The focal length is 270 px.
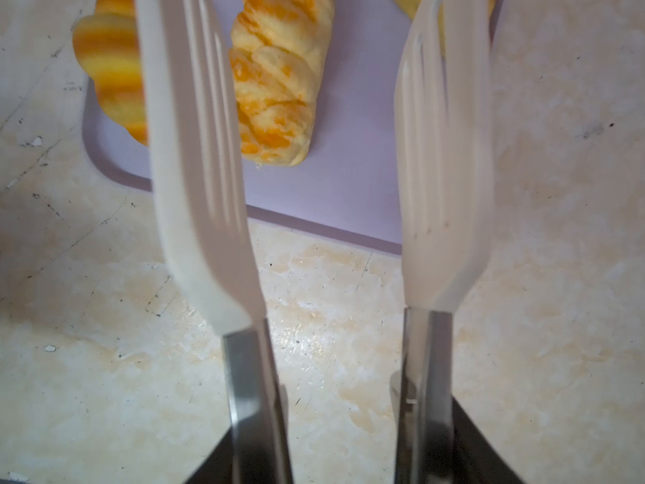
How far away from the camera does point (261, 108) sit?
169 millimetres

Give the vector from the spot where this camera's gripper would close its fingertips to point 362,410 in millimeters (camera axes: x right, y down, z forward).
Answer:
(28, 90, 145)

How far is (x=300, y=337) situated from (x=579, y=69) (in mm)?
316

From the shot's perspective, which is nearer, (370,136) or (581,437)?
(370,136)

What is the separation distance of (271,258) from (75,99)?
17.0 cm

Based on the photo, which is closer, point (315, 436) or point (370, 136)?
point (370, 136)

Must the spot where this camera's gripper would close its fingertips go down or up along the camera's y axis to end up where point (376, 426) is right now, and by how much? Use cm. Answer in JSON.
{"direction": "down", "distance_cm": 10.6}

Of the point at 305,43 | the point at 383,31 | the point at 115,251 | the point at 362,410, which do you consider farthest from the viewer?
the point at 362,410

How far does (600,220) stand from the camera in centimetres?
22.2

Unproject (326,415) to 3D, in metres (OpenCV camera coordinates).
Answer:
(0.005, 0.141, 0.239)

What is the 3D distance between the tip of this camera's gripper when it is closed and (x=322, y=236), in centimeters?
13.3

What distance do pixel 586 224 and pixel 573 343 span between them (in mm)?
106

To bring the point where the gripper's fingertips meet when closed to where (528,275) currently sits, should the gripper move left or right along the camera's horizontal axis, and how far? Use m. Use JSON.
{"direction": "right", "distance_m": 0.177}

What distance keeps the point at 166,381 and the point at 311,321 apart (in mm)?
123

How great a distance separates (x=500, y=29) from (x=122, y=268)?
34.2 centimetres

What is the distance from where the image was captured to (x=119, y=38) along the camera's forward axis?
0.16 m

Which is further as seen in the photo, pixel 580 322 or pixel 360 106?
pixel 580 322

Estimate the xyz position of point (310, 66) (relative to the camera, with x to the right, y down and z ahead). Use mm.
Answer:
(-7, -104, 170)

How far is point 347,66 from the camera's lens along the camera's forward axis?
0.20m

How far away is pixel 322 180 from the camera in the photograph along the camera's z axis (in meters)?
0.21

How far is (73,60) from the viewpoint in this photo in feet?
0.67

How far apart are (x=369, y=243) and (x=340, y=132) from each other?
8.4cm

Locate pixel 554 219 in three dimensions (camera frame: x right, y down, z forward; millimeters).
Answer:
(206, -19, 221)

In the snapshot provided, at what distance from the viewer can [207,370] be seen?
0.23 metres

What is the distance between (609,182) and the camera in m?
0.22

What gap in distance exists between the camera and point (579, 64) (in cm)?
20.6

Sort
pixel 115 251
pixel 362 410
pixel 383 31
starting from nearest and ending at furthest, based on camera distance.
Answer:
pixel 383 31 < pixel 115 251 < pixel 362 410
